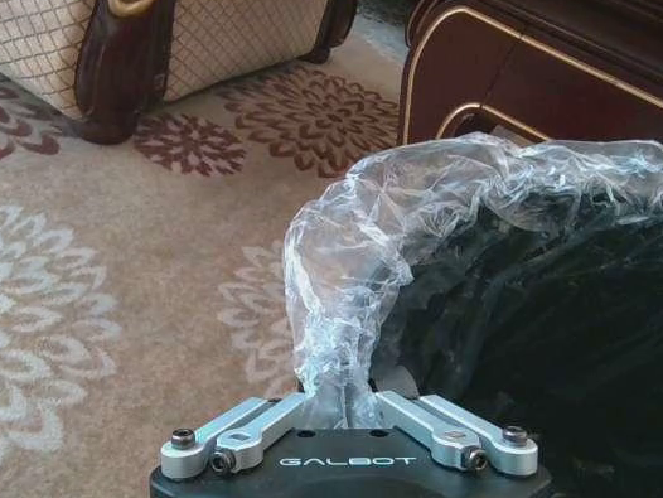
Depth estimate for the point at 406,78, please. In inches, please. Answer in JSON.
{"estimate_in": 27.8}
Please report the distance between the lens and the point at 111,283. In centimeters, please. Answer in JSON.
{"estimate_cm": 63.7}
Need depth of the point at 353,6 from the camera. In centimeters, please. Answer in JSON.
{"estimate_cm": 141.3}
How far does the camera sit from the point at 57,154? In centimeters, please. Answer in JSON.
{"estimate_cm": 78.9}
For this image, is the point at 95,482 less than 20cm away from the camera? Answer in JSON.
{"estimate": false}
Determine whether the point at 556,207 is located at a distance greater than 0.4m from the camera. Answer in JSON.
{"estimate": false}
